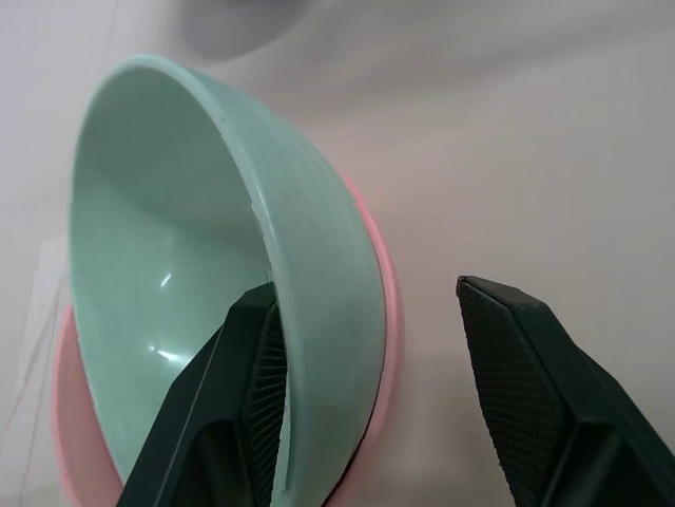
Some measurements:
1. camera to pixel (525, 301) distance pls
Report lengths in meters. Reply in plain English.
Seen from the camera, pixel (525, 301) lies at a depth of 0.077 meters.
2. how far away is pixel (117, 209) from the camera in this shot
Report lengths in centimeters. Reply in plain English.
From the viewpoint of this photo, pixel (117, 209) is 16.1 centimeters away.
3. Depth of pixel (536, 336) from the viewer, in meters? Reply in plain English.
The distance from the camera to pixel (536, 336) is 0.069 meters.
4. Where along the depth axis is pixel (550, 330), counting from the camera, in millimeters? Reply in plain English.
The depth of pixel (550, 330) is 70 millimeters.
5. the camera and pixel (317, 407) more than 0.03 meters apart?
Yes.
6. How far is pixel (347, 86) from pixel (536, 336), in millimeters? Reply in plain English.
Between pixel (347, 86) and pixel (536, 336), the distance is 172 millimeters.
